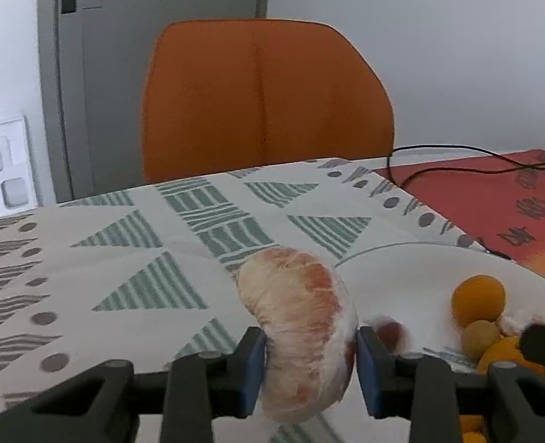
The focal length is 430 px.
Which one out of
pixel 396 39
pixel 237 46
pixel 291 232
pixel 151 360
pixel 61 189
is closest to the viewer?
pixel 151 360

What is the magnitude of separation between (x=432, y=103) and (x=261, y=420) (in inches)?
38.07

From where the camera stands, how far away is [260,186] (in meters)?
0.45

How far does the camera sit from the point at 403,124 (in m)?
1.10

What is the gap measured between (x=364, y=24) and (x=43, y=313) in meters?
1.16

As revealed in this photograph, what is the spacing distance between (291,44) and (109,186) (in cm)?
111.9

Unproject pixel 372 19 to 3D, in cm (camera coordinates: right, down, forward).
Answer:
(27.5, -58.1, 110.5)

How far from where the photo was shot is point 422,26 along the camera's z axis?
0.95 meters

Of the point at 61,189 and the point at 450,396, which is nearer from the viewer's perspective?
the point at 450,396

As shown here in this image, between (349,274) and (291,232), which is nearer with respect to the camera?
(349,274)

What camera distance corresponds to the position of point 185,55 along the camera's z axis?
0.64m

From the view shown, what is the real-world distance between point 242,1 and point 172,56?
1.10m

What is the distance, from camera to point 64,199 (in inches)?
60.71

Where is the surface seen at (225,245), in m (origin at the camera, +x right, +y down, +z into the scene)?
(-0.038, 0.019, 0.346)

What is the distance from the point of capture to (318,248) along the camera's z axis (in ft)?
1.15

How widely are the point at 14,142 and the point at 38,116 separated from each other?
5.12 inches

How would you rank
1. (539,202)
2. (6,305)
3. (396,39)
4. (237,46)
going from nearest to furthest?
(6,305)
(539,202)
(237,46)
(396,39)

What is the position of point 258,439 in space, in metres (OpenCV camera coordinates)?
(-0.009, 0.110, 0.197)

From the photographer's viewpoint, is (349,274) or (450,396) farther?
(349,274)

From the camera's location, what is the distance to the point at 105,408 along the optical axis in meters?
0.07

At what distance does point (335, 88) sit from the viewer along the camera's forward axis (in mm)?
771

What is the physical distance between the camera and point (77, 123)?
1.44 meters

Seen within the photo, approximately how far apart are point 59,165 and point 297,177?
1316mm
